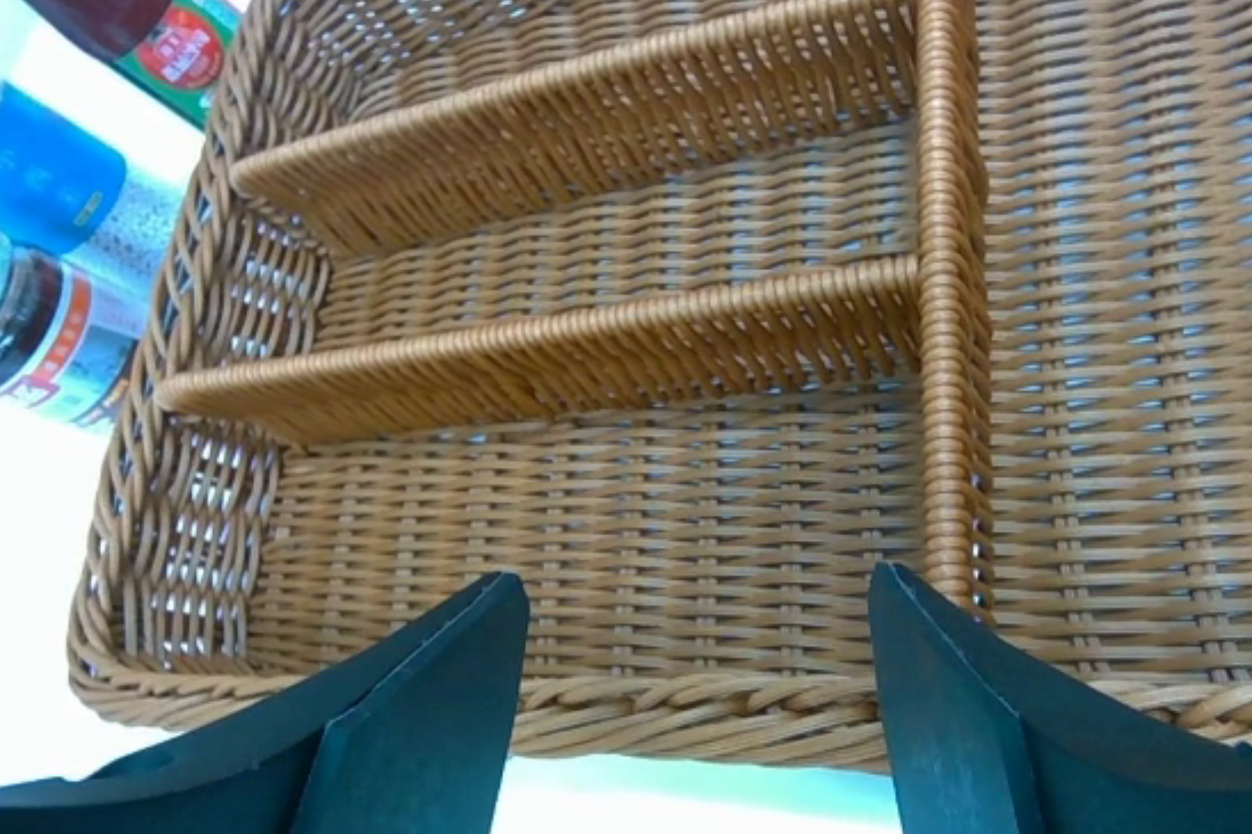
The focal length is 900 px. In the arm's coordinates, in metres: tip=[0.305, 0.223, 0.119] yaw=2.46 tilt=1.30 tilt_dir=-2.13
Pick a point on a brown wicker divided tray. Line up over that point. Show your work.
Brown wicker divided tray: pixel (679, 716)
Where the gripper would land: (861, 677)
Error right in the picture ≈ -0.023 m
Error up in the picture ≈ -0.015 m
Picture right, in the arm's axes = (cos(yaw), sin(yaw)) = (cos(2.46), sin(2.46)) = (-0.777, 0.630)
Picture up, in the arm's axes = (-sin(yaw), cos(yaw)) = (-0.630, -0.777)
Move = error right × picture right + error up × picture up = -0.023 × (-0.777, 0.630) + (-0.015) × (-0.630, -0.777) = (0.027, -0.003) m
Target = tip + move = (0.305, 0.223) + (0.027, -0.003) = (0.332, 0.220) m
Length of the move = √(0.027² + (-0.003)²) = 0.027 m
Lined up before moving (within 0.02 m)? 0.027 ≥ 0.02, so no
